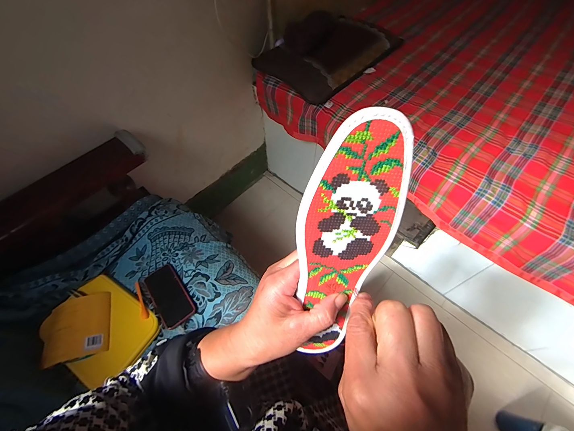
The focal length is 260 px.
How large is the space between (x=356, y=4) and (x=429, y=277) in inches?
50.88

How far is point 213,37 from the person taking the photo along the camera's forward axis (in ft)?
2.436

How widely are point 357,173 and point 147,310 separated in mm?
671

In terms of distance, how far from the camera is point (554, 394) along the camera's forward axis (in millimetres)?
864

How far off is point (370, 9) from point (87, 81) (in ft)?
4.436

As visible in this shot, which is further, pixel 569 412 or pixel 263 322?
pixel 569 412

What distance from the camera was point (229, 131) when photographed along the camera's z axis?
3.408ft

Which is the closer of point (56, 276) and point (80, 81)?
point (80, 81)

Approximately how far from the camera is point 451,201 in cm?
72.2

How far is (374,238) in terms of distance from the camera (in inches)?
8.02

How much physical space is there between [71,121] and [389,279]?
3.927ft

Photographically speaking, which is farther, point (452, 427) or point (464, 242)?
point (464, 242)

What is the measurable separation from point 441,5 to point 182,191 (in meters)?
1.569

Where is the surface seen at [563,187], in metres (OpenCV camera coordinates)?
(0.727, -0.073, 0.683)

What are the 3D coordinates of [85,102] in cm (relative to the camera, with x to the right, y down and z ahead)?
(-48.7, -27.4, 62.8)

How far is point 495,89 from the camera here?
924 millimetres

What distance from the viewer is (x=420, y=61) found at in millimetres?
1024

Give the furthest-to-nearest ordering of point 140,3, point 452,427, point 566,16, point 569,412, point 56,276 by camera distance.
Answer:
point 566,16
point 569,412
point 56,276
point 140,3
point 452,427

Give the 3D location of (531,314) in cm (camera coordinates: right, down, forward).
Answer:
(78.1, 31.5, 82.9)

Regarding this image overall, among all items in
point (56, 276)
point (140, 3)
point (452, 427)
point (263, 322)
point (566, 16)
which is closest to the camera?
point (452, 427)

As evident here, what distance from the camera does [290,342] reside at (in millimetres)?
217

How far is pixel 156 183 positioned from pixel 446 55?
48.46 inches

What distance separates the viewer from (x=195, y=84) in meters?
0.795
